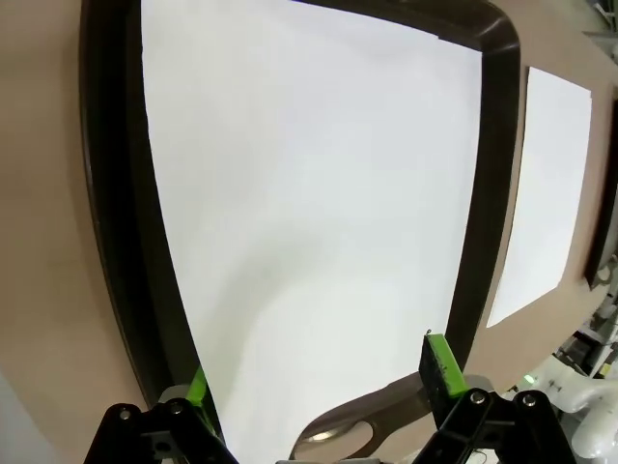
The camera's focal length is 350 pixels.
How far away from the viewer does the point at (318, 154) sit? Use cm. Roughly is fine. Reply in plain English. The z-distance from the camera to the point at (318, 154) is 20 cm.
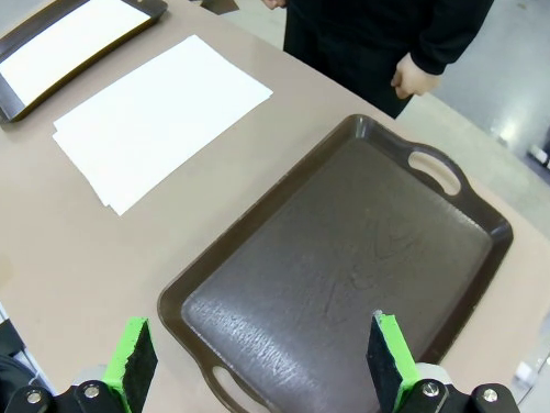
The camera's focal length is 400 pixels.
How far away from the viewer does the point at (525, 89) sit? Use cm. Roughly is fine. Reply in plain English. The z-distance from the camera to the point at (525, 89) is 161 cm.
